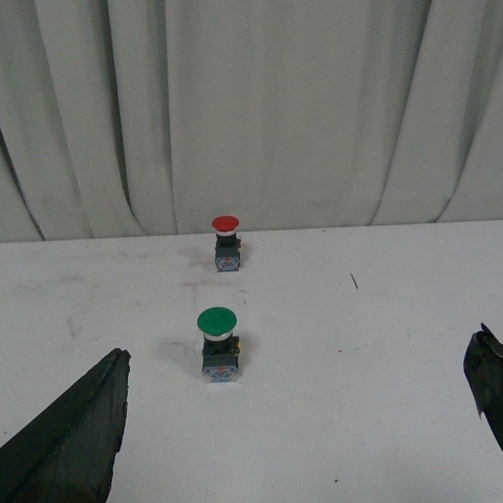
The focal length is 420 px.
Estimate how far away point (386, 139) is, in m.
0.62
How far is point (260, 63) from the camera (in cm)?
55.3
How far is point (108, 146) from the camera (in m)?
0.60
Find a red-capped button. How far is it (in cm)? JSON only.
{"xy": [224, 224], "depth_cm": 58.0}
